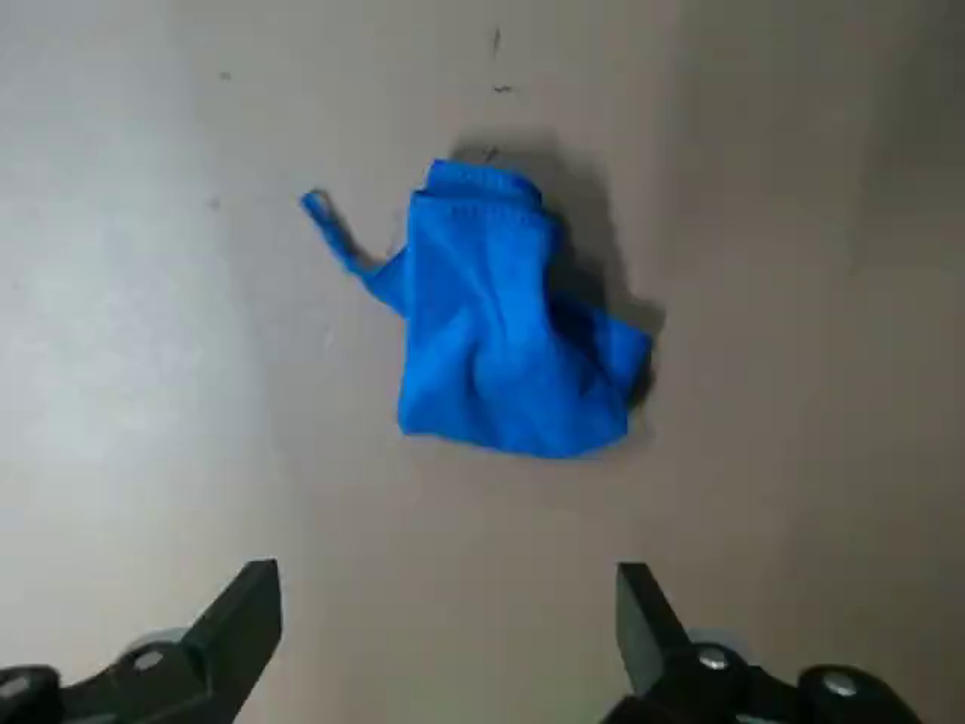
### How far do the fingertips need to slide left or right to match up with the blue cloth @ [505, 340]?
It's 0.018 m to the right.

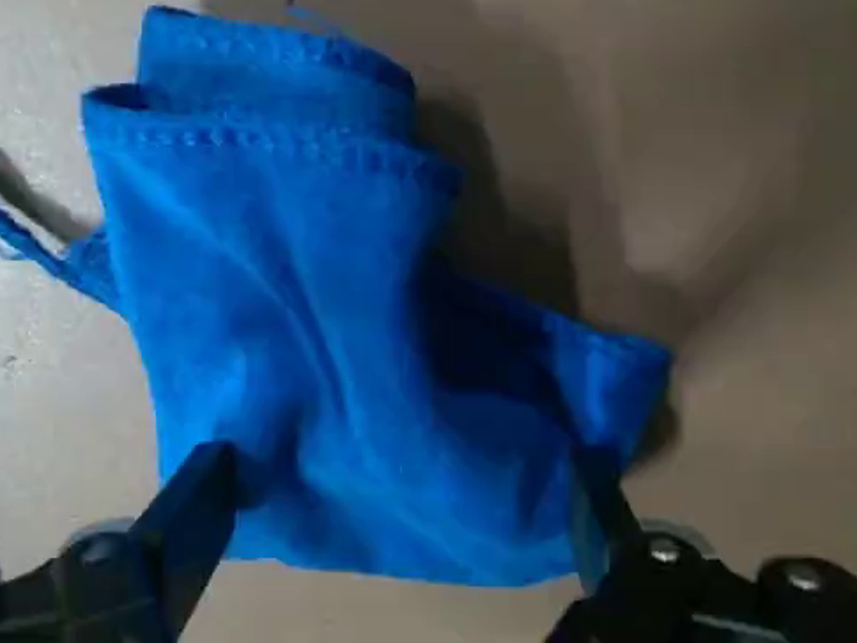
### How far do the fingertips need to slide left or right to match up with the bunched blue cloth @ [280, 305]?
It's 0.022 m to the left.

